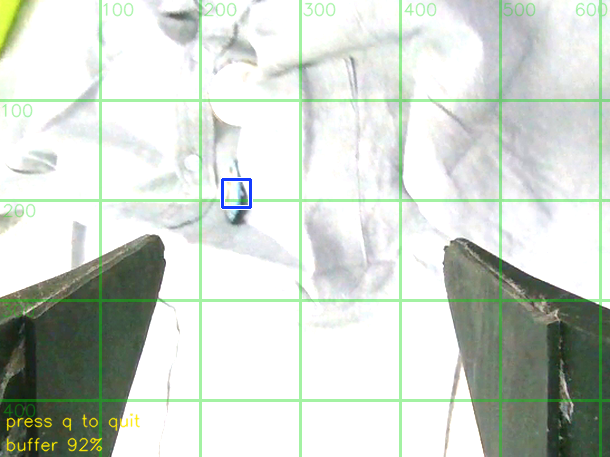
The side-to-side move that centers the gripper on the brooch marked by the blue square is 50mm left.
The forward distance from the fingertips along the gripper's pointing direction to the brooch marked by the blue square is 116mm.
